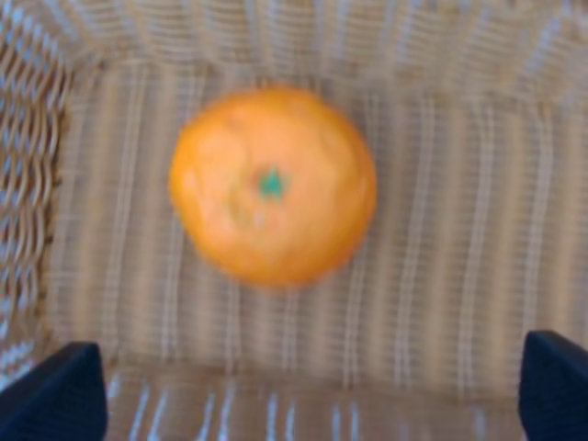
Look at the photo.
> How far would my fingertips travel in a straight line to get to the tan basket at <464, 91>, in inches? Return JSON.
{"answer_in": 6.9}
